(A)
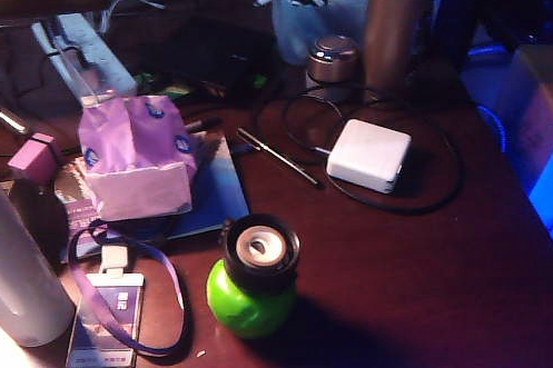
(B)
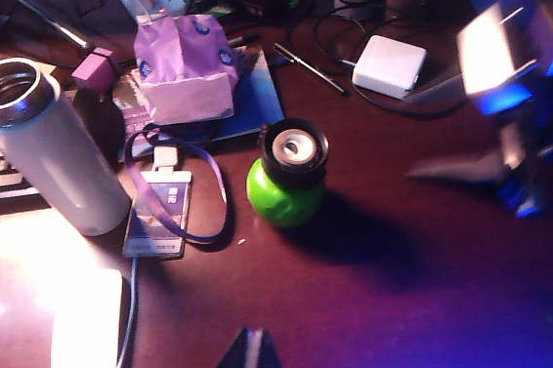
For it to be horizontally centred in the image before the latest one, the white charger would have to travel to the left.
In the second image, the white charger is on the right.
